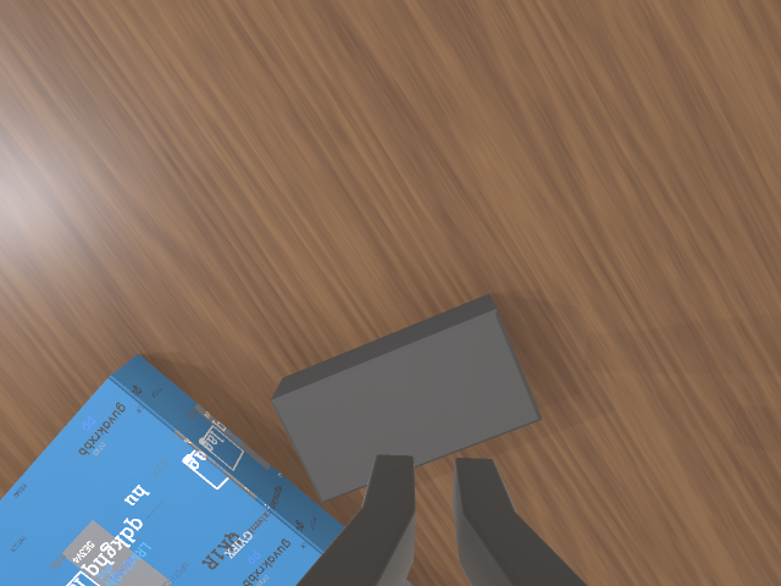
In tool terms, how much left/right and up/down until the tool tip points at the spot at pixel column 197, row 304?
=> Left by 0.089 meters, up by 0.021 meters.
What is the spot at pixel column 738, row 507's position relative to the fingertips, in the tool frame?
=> Right by 0.130 meters, down by 0.063 meters, forward by 0.093 meters.
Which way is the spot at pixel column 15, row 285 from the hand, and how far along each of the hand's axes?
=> Left by 0.161 meters, up by 0.028 meters, forward by 0.096 meters.
